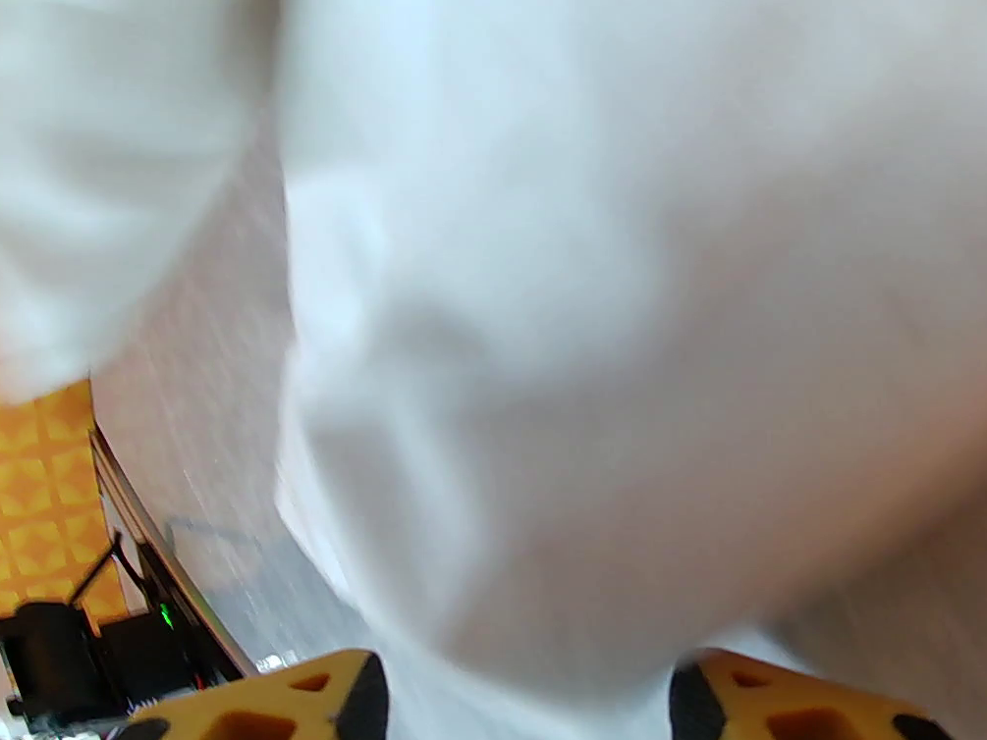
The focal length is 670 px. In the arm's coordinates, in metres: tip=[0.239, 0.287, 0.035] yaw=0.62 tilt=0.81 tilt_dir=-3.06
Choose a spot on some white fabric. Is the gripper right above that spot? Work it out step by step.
White fabric: pixel (708, 140)
Going straight down, the gripper lands at: (621, 598)
Offset right in the image ≈ 0.015 m
Offset up in the image ≈ 0.076 m
Image right, in the arm's axes = (cos(yaw), sin(yaw)) = (cos(0.62), sin(0.62)) = (0.814, 0.581)
Image up, in the arm's axes = (-sin(yaw), cos(yaw)) = (-0.581, 0.814)
Move = offset right × image right + offset up × image up = 0.015 × (0.814, 0.581) + 0.076 × (-0.581, 0.814) = (-0.032, 0.071) m
Target = tip + move = (0.239, 0.287) + (-0.032, 0.071) = (0.207, 0.358) m
Distance to move = √((-0.032)² + 0.071²) = 0.078 m
Lined up (within 0.02 m)? 0.078 ≥ 0.02, so no
